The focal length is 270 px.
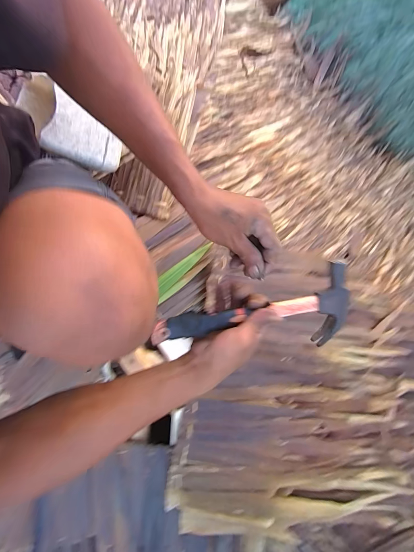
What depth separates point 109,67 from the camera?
248mm

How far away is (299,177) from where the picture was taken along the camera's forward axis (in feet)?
3.691

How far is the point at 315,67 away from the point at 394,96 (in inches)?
21.59

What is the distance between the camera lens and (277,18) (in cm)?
188.3

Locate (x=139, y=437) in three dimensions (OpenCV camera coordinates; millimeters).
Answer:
(-161, 387, 653)

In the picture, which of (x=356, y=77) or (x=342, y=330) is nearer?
(x=342, y=330)

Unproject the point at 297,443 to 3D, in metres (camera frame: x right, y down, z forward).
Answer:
(0.224, 0.413, 0.673)

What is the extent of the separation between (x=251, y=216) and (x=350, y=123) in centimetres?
198.9

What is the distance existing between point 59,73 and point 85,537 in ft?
3.138

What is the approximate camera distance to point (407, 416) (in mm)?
864

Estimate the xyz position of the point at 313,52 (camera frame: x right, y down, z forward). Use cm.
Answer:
(72.4, -151.4, 184.8)

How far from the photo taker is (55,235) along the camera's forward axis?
0.592 ft

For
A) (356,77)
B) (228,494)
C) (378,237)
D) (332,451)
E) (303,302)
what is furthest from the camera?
(356,77)

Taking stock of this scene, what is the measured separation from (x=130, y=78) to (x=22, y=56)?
0.087m

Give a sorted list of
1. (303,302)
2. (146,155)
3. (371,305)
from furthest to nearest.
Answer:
(371,305), (303,302), (146,155)

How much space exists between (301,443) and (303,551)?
0.469 metres

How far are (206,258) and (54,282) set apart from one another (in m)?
0.522

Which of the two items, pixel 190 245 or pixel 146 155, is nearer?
pixel 146 155

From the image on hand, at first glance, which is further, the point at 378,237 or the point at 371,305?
the point at 378,237

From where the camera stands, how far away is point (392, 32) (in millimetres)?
1670

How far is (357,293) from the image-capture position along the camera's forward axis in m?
0.768

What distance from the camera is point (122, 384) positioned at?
321 mm

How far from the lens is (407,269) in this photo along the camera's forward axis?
1.168 m
